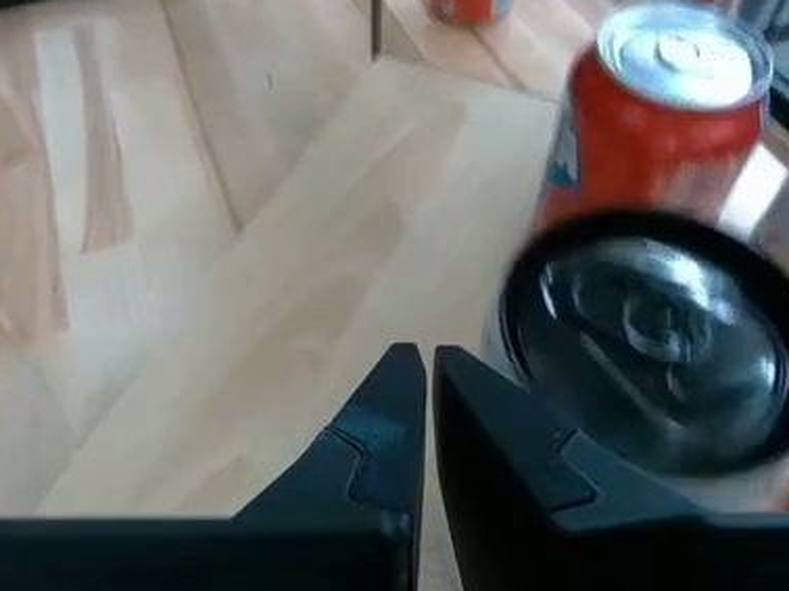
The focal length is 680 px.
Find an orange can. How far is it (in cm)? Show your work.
Pixel: (668, 78)
Edge pixels: (563, 103), (754, 147)
Size in pixels = sqrt((754 - 563)**2 + (147 - 103)**2) = 196 px
Actual size ~ 6.0 cm
Depth = focal length * actual size / size in pixels = 680 * 6.0 / 196 = 20.8 cm
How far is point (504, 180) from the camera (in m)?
0.351
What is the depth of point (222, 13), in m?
0.532
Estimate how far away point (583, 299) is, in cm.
11.9
